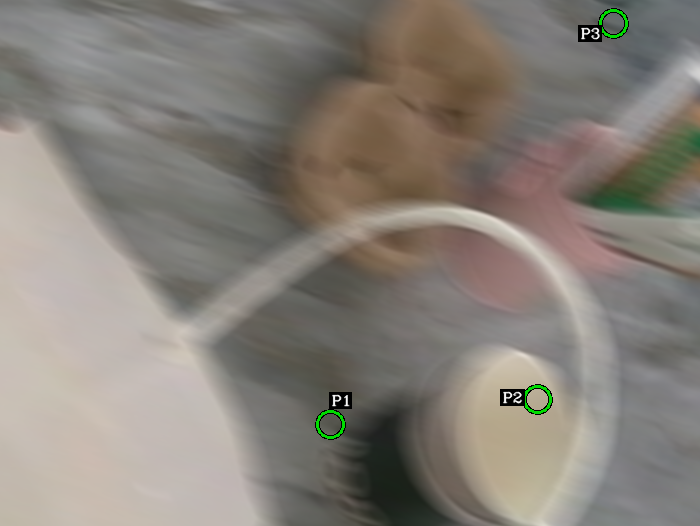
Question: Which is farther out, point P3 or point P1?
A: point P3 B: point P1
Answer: A: point P3

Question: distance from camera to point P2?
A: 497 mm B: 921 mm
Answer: A: 497 mm

